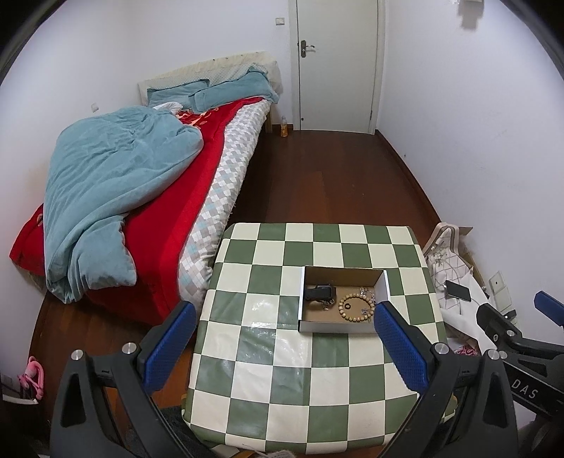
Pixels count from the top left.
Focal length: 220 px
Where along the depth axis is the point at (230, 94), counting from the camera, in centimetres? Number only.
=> 150.0
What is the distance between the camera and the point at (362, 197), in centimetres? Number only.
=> 137.6
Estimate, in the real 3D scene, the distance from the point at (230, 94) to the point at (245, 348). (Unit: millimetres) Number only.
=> 1863
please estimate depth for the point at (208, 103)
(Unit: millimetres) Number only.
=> 1478
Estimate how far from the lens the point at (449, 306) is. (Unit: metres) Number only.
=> 0.643
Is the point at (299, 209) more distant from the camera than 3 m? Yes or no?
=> No
